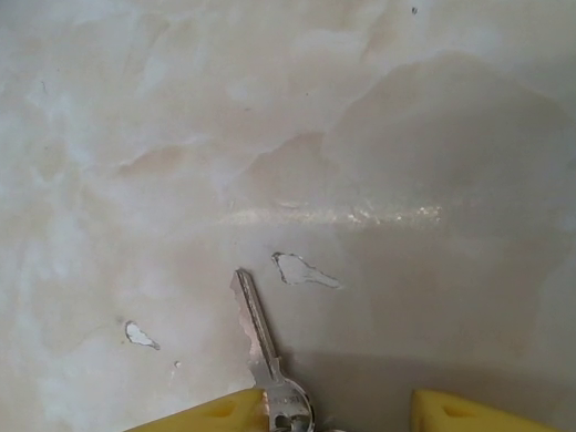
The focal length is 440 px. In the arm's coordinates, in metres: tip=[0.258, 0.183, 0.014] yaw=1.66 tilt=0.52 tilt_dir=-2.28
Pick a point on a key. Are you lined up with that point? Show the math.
Key: pixel (292, 419)
Going straight down, the gripper lands at: (348, 399)
Error right in the image ≈ -0.014 m
Error up in the image ≈ -0.006 m
Image right, in the arm's axes = (cos(yaw), sin(yaw)) = (cos(1.66), sin(1.66)) = (-0.089, 0.996)
Image up, in the arm's axes = (-sin(yaw), cos(yaw)) = (-0.996, -0.089)
Move = error right * image right + error up * image up = -0.014 * (-0.089, 0.996) + (-0.006) * (-0.996, -0.089) = (0.007, -0.013) m
Goal = tip + move = (0.258, 0.183) + (0.007, -0.013) = (0.265, 0.170) m
Distance to move = sqrt(0.007^2 + (-0.013)^2) = 0.015 m
Lined up (within 0.02 m)? 0.015 < 0.02, so yes
